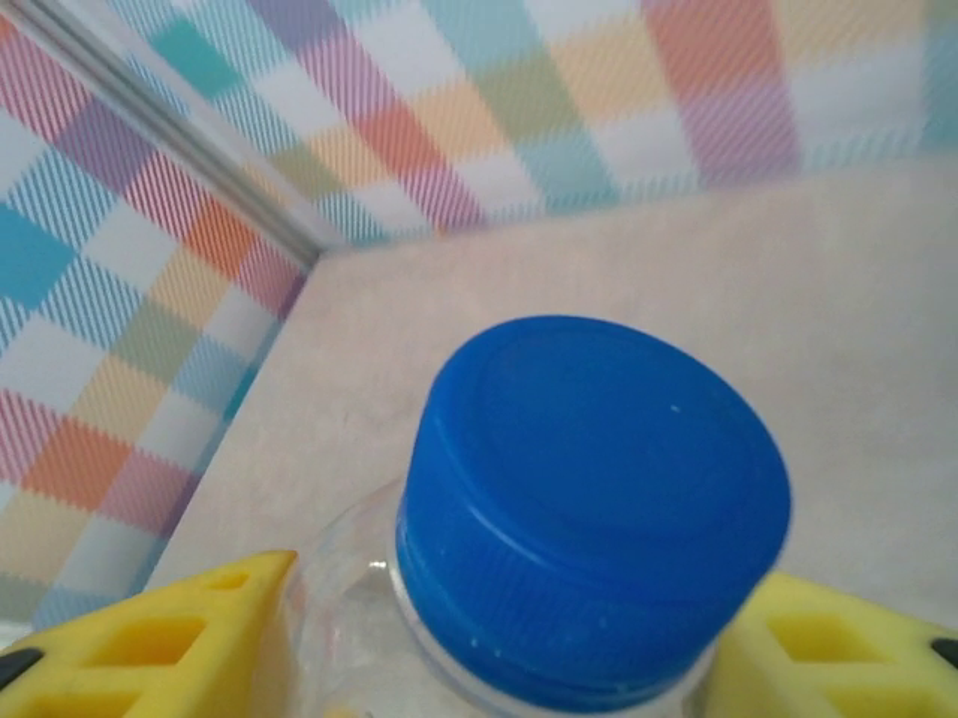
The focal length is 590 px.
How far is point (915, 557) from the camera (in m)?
0.323
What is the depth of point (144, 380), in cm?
75.0
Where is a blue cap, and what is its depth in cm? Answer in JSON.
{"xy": [593, 512], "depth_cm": 5.7}
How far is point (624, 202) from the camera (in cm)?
60.7
